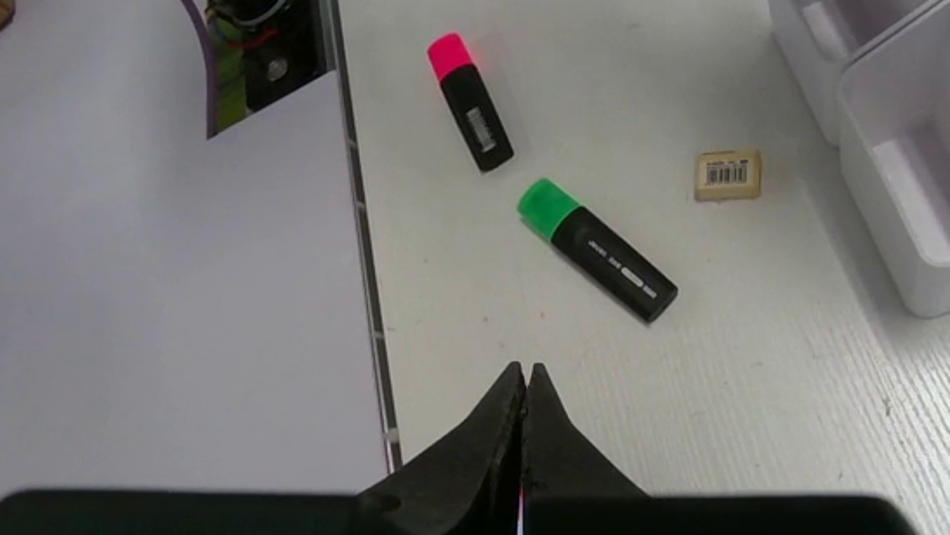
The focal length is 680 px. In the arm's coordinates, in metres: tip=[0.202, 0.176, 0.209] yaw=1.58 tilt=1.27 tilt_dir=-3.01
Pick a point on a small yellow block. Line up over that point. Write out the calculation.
Small yellow block: at (725, 172)
Spot straight below the gripper: (690, 475)
Error right in the image ≈ 0.030 m
Error up in the image ≈ 0.150 m
Image right, in the arm's axes = (cos(yaw), sin(yaw)) = (cos(1.58), sin(1.58)) = (-0.009, 1.000)
Image up, in the arm's axes = (-sin(yaw), cos(yaw)) = (-1.000, -0.009)
Move = error right * image right + error up * image up = 0.030 * (-0.009, 1.000) + 0.150 * (-1.000, -0.009) = (-0.150, 0.029) m
Target = tip + move = (0.202, 0.176) + (-0.150, 0.029) = (0.052, 0.205) m
Length of the move = sqrt((-0.150)^2 + 0.029^2) = 0.153 m
Lined up already (within 0.02 m)? 0.153 >= 0.02, so no
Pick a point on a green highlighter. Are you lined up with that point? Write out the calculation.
Green highlighter: at (556, 216)
Spot straight below the gripper: (690, 475)
Error right in the image ≈ -0.061 m
Error up in the image ≈ 0.140 m
Image right, in the arm's axes = (cos(yaw), sin(yaw)) = (cos(1.58), sin(1.58)) = (-0.009, 1.000)
Image up, in the arm's axes = (-sin(yaw), cos(yaw)) = (-1.000, -0.009)
Move = error right * image right + error up * image up = -0.061 * (-0.009, 1.000) + 0.140 * (-1.000, -0.009) = (-0.139, -0.062) m
Target = tip + move = (0.202, 0.176) + (-0.139, -0.062) = (0.063, 0.114) m
Length of the move = sqrt((-0.139)^2 + (-0.062)^2) = 0.152 m
Lined up (within 0.02 m)? 0.152 >= 0.02, so no
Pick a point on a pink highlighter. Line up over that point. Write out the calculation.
Pink highlighter: at (459, 77)
Spot straight below the gripper: (690, 475)
Error right in the image ≈ -0.127 m
Error up in the image ≈ 0.251 m
Image right, in the arm's axes = (cos(yaw), sin(yaw)) = (cos(1.58), sin(1.58)) = (-0.009, 1.000)
Image up, in the arm's axes = (-sin(yaw), cos(yaw)) = (-1.000, -0.009)
Move = error right * image right + error up * image up = -0.127 * (-0.009, 1.000) + 0.251 * (-1.000, -0.009) = (-0.250, -0.129) m
Target = tip + move = (0.202, 0.176) + (-0.250, -0.129) = (-0.048, 0.047) m
Length of the move = sqrt((-0.250)^2 + (-0.129)^2) = 0.281 m
Lined up already (within 0.02 m)? 0.281 >= 0.02, so no
